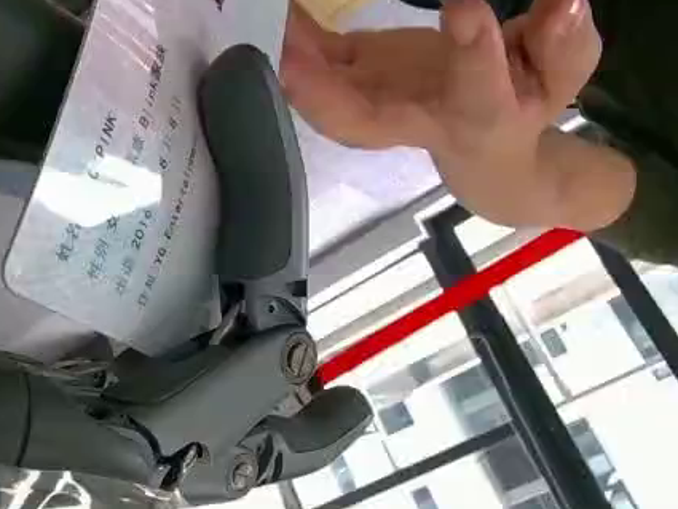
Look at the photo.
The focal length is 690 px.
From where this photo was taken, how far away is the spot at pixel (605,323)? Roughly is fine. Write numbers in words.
three hundred seven centimetres

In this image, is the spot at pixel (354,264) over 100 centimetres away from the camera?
yes

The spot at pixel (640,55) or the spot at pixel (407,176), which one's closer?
the spot at pixel (640,55)

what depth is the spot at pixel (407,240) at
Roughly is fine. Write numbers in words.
three hundred seventeen centimetres

